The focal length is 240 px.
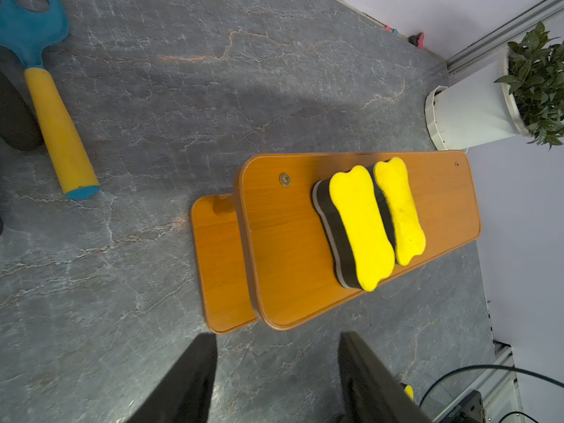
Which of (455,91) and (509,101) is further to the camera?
(455,91)

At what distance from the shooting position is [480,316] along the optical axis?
0.568 m

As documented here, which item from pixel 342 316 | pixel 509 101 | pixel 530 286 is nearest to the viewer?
pixel 342 316

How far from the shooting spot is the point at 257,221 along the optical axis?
13.5 centimetres

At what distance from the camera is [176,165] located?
25.1 cm

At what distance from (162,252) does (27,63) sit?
0.595 feet

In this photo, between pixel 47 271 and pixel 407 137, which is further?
pixel 407 137

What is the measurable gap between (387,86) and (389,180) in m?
0.400

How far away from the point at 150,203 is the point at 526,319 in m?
0.837

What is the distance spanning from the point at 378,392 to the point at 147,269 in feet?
0.728

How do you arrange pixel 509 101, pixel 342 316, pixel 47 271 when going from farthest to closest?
pixel 509 101
pixel 342 316
pixel 47 271

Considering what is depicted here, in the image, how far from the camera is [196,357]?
0.082m

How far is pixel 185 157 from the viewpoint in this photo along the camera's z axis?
257mm

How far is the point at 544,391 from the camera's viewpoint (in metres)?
0.595

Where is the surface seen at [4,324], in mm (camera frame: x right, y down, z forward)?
(-207, 79, 172)

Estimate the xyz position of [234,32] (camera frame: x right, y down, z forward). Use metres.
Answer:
(-0.062, -0.219, 0.309)

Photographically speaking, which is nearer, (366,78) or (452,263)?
(366,78)

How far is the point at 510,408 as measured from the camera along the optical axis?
59.3 centimetres

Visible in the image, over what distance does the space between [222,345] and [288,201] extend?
0.615ft

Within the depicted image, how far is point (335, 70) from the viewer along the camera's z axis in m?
0.404

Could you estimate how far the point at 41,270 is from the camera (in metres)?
0.186

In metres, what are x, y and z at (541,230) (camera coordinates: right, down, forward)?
(0.571, 0.039, 0.552)

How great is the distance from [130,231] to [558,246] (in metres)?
0.799
